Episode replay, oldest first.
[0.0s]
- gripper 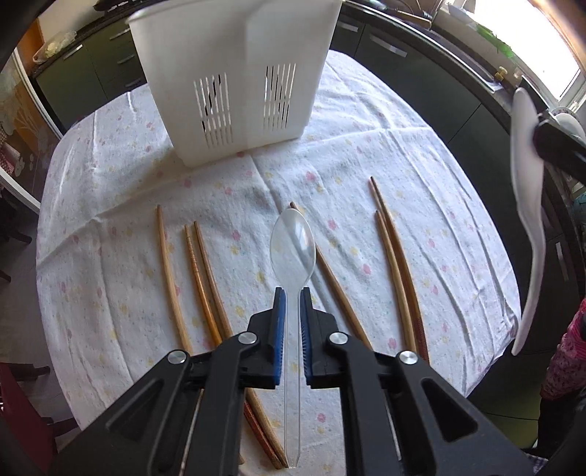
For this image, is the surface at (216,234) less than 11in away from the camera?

yep

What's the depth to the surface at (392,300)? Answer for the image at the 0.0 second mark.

7.1in

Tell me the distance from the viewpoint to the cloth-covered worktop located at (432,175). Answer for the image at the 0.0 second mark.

9.5in

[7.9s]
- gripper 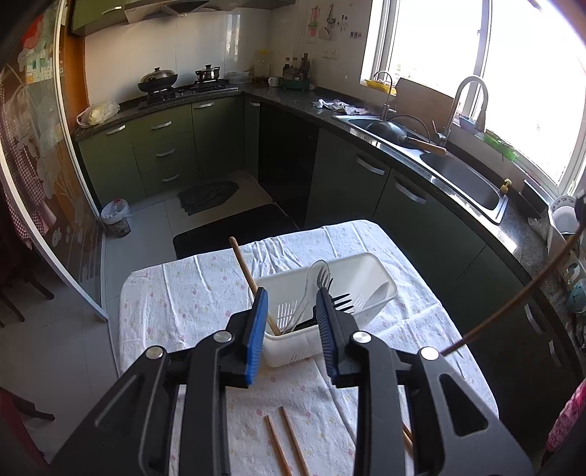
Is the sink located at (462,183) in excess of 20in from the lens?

yep

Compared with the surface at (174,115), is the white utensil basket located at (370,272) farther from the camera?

nope

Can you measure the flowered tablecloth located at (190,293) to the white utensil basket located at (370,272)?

11.7in

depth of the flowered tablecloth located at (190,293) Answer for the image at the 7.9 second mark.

14.3in

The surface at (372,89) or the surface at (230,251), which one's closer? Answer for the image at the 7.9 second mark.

the surface at (230,251)

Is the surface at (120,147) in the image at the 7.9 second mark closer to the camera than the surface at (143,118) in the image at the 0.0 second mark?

nope

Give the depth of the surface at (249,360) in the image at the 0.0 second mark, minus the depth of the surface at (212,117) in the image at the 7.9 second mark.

-52.9in

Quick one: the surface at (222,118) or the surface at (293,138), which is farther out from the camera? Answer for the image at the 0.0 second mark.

the surface at (293,138)

